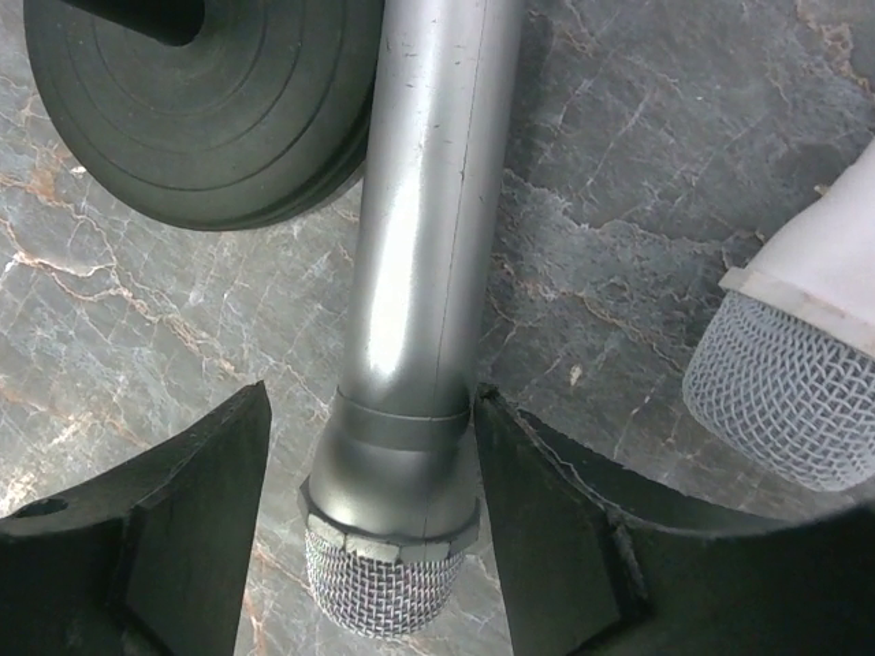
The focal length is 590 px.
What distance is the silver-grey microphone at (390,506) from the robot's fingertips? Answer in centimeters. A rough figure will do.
3 cm.
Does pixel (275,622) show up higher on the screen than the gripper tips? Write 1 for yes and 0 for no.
0.
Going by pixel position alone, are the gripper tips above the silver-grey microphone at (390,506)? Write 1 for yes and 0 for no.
1.
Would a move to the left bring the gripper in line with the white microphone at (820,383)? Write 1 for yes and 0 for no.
0
